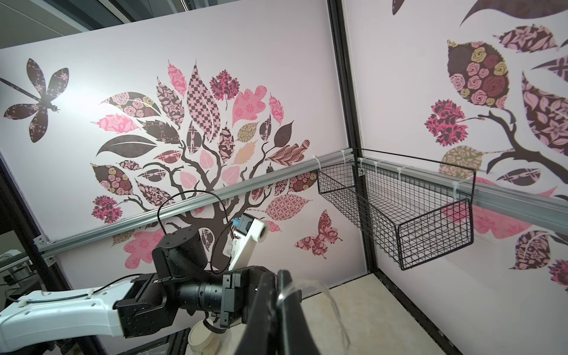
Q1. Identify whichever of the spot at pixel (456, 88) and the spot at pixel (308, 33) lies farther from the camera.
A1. The spot at pixel (308, 33).

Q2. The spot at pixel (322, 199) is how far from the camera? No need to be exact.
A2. 0.73 metres.

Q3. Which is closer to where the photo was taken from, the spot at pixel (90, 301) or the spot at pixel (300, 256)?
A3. The spot at pixel (90, 301).

